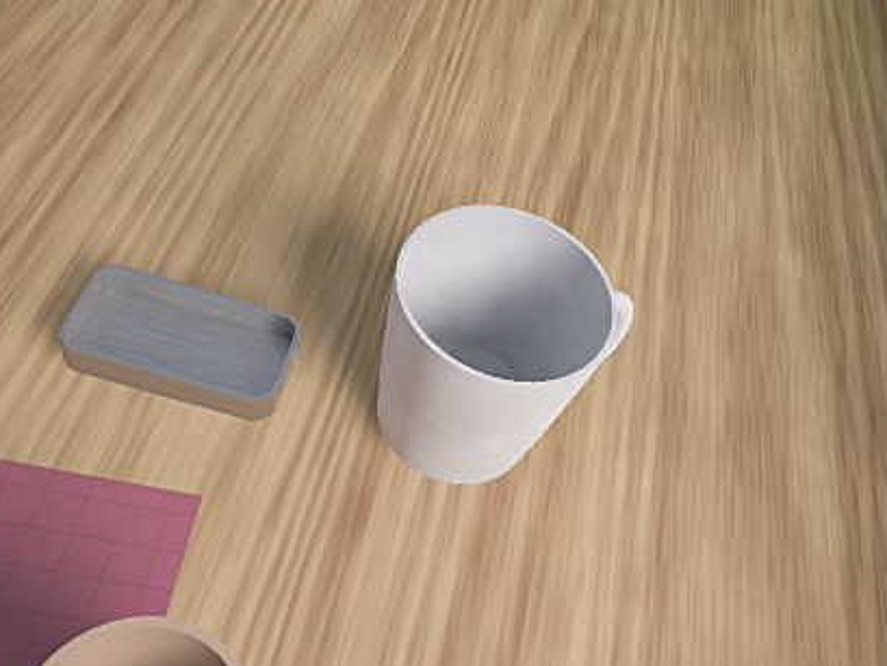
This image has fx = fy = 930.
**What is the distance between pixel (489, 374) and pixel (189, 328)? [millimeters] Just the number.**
149

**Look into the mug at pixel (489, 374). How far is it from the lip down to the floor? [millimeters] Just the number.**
94

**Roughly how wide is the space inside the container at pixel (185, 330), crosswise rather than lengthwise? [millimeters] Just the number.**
48

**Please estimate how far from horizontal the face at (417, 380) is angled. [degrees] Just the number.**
86

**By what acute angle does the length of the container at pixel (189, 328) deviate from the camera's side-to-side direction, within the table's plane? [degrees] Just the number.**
12

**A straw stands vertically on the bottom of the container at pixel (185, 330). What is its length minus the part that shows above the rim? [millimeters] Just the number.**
16

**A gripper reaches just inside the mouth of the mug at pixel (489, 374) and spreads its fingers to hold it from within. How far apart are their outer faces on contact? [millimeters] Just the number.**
93

